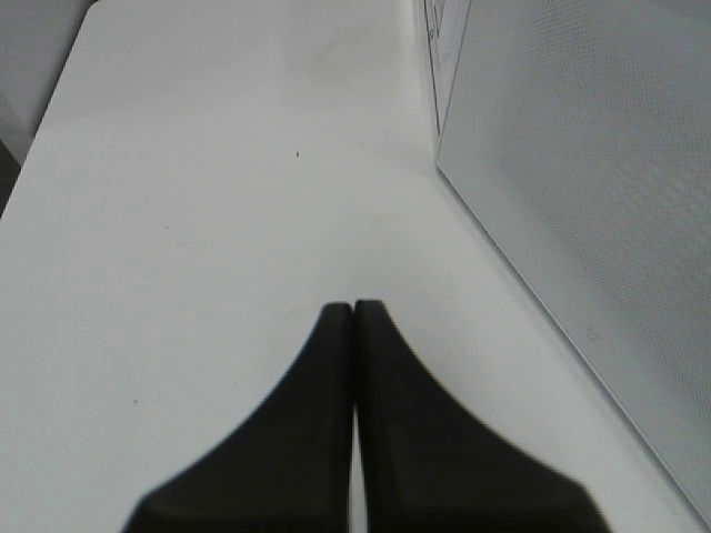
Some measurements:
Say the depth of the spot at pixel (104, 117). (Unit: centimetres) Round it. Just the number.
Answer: 51
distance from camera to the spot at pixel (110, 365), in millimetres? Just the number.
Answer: 379
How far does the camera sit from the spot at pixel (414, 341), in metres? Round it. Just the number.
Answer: 0.39
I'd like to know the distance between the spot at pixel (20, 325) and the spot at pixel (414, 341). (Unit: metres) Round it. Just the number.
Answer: 0.28
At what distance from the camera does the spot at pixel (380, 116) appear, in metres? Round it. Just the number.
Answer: 0.51
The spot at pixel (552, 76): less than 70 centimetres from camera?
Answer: yep
